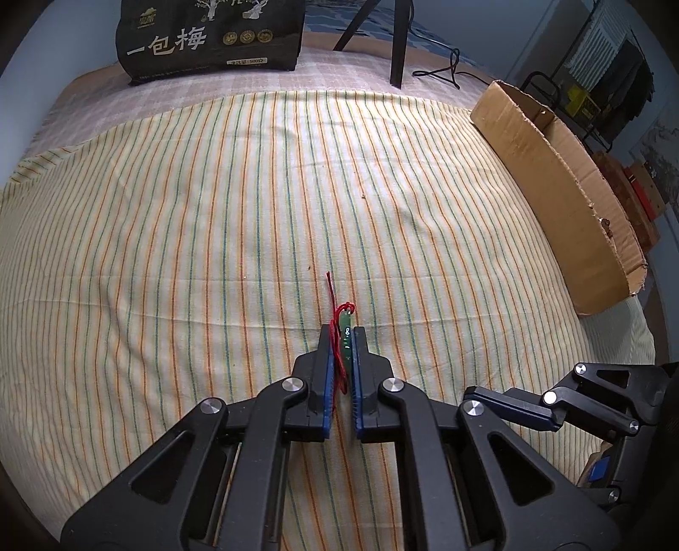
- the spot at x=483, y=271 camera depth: 15 centimetres
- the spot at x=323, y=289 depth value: 13 centimetres
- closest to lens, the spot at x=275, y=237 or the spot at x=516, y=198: The spot at x=275, y=237
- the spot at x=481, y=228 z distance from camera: 17 centimetres
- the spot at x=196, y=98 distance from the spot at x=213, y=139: 8 centimetres
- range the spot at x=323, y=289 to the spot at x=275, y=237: 4 centimetres
